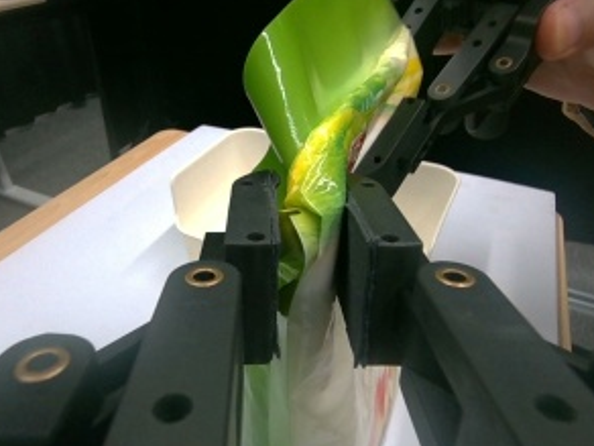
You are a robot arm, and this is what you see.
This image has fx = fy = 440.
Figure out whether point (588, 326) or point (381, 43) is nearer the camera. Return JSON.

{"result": "point (381, 43)"}

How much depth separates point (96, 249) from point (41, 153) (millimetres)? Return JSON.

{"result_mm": 1557}

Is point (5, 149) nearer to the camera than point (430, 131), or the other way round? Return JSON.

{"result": "point (430, 131)"}

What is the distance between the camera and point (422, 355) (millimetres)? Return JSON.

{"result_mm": 78}

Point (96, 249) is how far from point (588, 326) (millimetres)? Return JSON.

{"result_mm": 1275}

